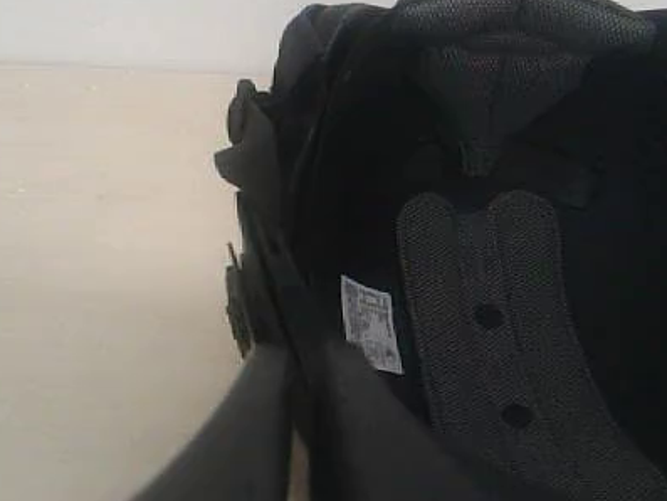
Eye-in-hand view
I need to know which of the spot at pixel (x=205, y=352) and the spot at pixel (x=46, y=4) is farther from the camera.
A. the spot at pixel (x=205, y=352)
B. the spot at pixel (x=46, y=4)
B

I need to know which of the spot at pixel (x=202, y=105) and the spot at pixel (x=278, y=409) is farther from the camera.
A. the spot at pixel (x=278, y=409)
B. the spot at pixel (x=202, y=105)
B

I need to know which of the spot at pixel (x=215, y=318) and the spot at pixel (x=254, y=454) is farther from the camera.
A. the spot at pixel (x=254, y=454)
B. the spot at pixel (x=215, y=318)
B

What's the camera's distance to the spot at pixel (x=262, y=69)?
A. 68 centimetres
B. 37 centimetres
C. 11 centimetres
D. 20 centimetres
A

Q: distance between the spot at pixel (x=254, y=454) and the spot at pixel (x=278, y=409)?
1 centimetre

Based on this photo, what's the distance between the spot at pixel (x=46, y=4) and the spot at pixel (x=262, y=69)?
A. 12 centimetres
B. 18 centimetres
B

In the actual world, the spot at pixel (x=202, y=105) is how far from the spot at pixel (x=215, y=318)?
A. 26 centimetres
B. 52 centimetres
A

